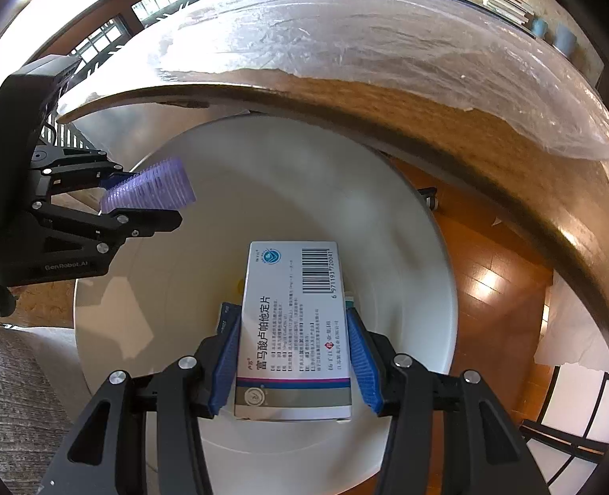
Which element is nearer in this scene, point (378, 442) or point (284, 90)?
point (284, 90)

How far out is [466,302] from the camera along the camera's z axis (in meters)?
0.765

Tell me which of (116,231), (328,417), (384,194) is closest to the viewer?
(328,417)

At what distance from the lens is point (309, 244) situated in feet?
0.446

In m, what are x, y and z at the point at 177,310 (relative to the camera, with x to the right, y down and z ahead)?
(-0.140, 0.069, 0.238)

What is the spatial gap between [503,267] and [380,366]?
107.2 centimetres

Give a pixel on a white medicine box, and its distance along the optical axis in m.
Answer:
(293, 331), 0.105 m

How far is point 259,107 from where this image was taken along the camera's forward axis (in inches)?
2.97

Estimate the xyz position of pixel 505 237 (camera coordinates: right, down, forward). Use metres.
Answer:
(0.888, -0.056, 0.808)

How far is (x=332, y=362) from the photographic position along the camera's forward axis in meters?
0.096

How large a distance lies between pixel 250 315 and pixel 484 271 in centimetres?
101.1

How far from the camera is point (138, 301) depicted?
19.4 centimetres

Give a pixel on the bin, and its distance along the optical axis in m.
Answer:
(407, 227), 0.129 m

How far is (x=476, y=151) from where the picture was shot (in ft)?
0.156

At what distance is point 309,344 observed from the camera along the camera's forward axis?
101 millimetres

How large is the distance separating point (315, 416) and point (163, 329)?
20.3 centimetres

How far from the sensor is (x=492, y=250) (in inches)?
31.68

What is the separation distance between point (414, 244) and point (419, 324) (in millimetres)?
45

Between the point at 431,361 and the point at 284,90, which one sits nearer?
the point at 284,90
